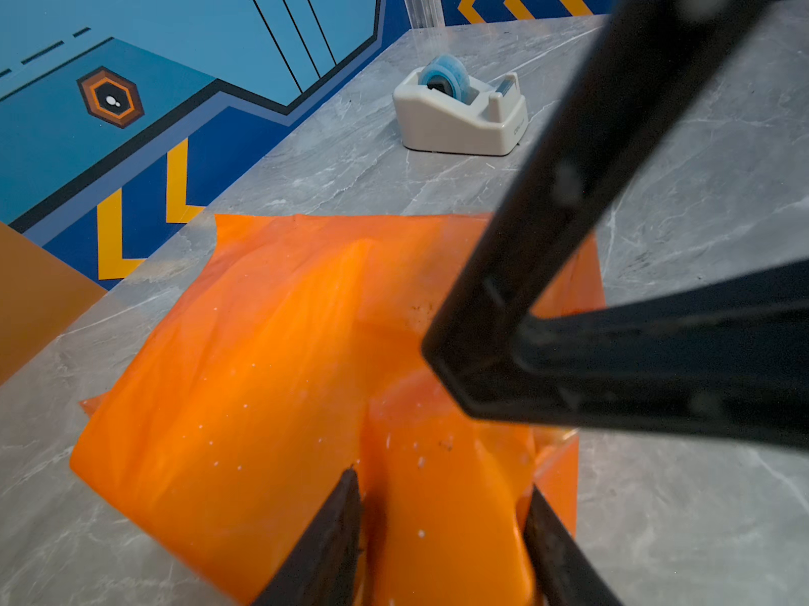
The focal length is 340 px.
To lose sight of the wrapping paper at (257, 367) as quickly as possible by panning, which way should the camera go, left or right?
a: right
b: left
a
With x increasing rightward, is the step dx from the image centre to the wrapping paper at (257, 367) positive?
a: no
b: yes
a
